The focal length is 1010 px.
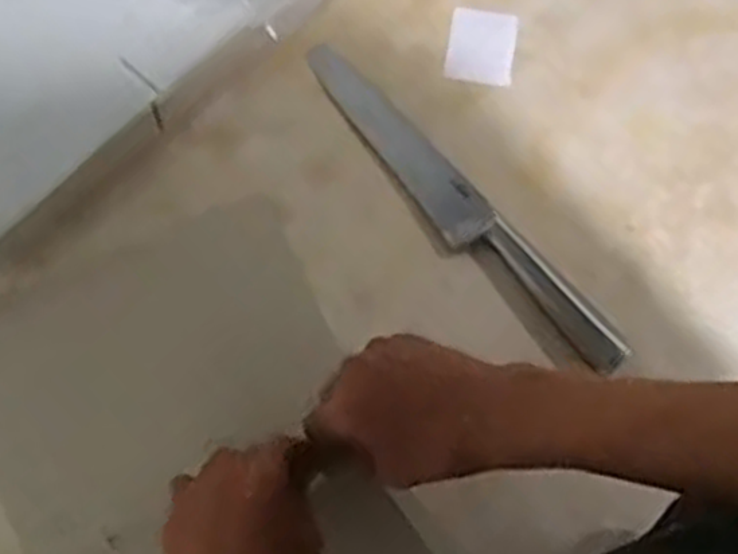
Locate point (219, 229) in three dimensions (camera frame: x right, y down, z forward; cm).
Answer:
(-10.6, -3.4, 72.7)

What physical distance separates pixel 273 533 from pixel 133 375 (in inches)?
7.83

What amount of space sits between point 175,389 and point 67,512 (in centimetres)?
10.4

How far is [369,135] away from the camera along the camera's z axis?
0.742m

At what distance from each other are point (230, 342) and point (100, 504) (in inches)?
5.36

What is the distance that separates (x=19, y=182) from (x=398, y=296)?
0.262 meters

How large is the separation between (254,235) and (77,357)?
5.76 inches

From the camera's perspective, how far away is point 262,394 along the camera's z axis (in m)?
0.695

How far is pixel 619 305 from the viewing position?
699mm

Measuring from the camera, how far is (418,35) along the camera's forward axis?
773mm

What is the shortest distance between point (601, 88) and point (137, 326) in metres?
0.384

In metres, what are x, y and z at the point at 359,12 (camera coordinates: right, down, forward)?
(-0.007, -0.200, 0.770)

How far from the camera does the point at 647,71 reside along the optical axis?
2.525 feet

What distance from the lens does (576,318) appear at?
2.283ft

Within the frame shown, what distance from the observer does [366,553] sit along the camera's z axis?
642 millimetres

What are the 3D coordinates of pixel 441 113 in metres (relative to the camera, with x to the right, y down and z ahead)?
(0.054, -0.120, 0.747)

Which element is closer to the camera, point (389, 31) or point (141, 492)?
point (141, 492)

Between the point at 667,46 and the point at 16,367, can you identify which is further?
the point at 667,46

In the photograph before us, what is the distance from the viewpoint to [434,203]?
2.384 feet

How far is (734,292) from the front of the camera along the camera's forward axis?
2.323 feet
